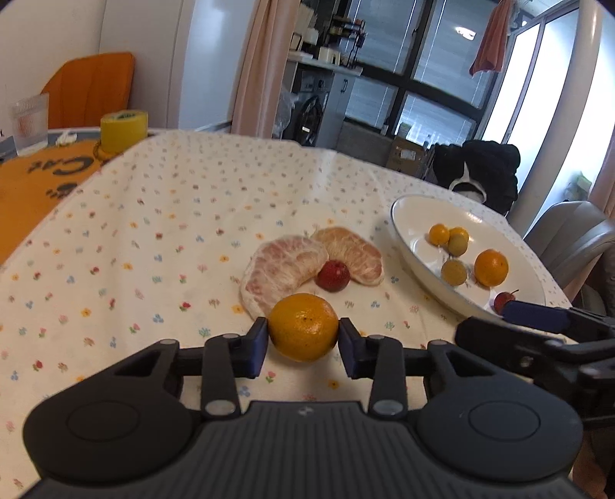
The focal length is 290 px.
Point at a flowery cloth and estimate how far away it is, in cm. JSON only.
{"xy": [142, 258], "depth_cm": 19.3}
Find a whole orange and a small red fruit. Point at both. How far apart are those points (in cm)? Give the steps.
Whole orange: pixel (302, 321), depth: about 14.0 cm
Small red fruit: pixel (334, 276), depth: about 21.9 cm
Offset across the image: about 3.0 cm
Depth offset = 21.9 - 14.0 = 7.9 cm
Straight-line distance = sqrt(offset across the image^2 + depth offset^2) = sqrt(3.0^2 + 7.9^2) = 8.5 cm
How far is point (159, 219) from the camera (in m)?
0.242
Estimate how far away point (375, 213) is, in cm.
34.7
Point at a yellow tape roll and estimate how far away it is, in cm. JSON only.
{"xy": [122, 129], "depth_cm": 32.8}
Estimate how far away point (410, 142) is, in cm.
232.2
